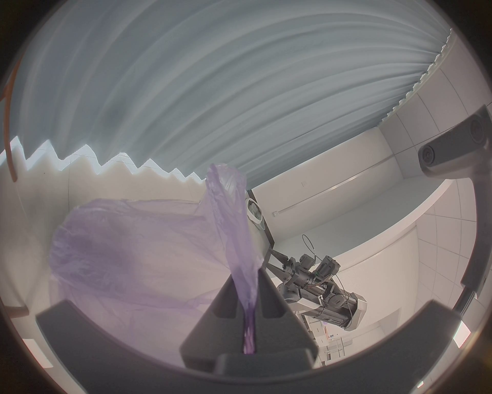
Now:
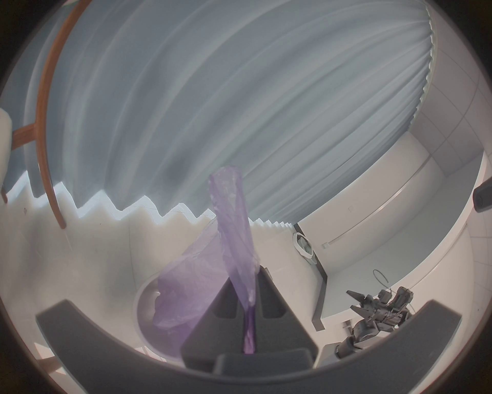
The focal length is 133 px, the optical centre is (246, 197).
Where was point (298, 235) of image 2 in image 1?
[250, 201]
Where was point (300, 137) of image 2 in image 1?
[250, 94]
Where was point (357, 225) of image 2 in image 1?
[307, 199]
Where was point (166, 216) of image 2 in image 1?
[105, 166]
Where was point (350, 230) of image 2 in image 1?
[300, 202]
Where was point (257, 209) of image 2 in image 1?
[204, 165]
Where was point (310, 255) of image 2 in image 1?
[259, 221]
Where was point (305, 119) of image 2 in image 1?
[256, 75]
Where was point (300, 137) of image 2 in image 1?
[249, 94]
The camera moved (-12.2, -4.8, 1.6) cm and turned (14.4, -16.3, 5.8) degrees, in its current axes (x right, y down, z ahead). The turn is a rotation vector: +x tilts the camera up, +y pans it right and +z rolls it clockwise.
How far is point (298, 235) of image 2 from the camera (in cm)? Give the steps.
Match in image 1: (250, 201)
Lens distortion: small
Corrected for the turn = (250, 201) rotated by (-14.4, 16.3, -5.8) degrees = (293, 234)
Parallax in x = 293 - 298 = -5 px, too small to triangulate
Estimated depth ~ 185.9 cm
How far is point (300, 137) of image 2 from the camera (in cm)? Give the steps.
Match in image 1: (249, 94)
Lens distortion: too large to triangulate
Estimated depth ~ 56.4 cm
